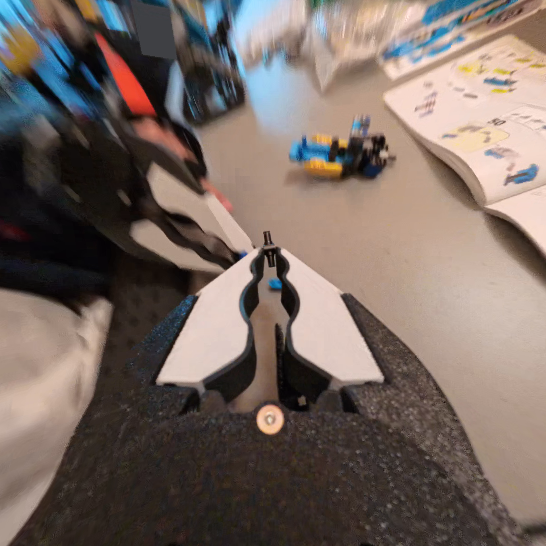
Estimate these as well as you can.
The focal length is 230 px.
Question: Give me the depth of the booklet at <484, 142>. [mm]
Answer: 181 millimeters

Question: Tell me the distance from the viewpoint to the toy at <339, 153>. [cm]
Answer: 23.2 centimeters

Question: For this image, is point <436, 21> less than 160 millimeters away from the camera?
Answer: nope

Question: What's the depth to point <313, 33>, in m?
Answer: 0.319 meters

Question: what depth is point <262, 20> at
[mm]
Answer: 432 millimeters

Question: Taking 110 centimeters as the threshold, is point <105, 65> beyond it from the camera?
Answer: yep

